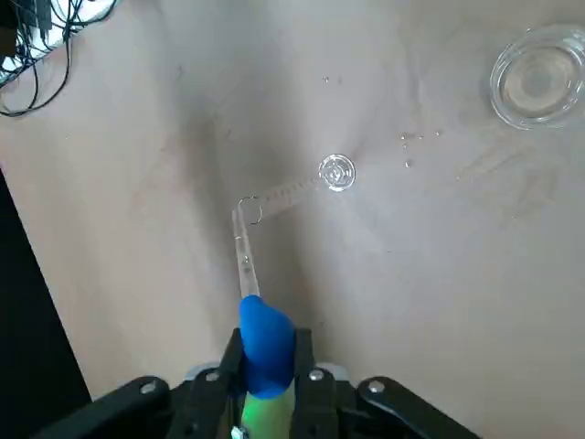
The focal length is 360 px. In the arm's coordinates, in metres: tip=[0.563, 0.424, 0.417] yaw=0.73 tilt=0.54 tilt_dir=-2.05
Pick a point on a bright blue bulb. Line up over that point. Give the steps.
Bright blue bulb: pixel (262, 337)
Going straight down, the gripper lands at: (432, 182)
Gap right in the image ~ 0.006 m, ignoring height (the point only appears left of the landing spot because of the viewpoint)
Gap up in the image ~ 0.017 m, ignoring height (the point only appears below the landing spot because of the viewpoint)
Image right, in the arm's axes = (cos(yaw), sin(yaw)) = (cos(0.73), sin(0.73)) = (0.745, 0.667)
Image up, in the arm's axes = (-sin(yaw), cos(yaw)) = (-0.667, 0.745)
Move = gap right * image right + gap up * image up = 0.006 * (0.745, 0.667) + 0.017 * (-0.667, 0.745) = (-0.007, 0.017) m
Goal = tip + move = (0.563, 0.424) + (-0.007, 0.017) = (0.556, 0.441) m
Length of the move = sqrt((-0.007)**2 + 0.017**2) = 0.018 m
Lined up to begin with (within 0.02 m)? 0.018 < 0.02, so yes
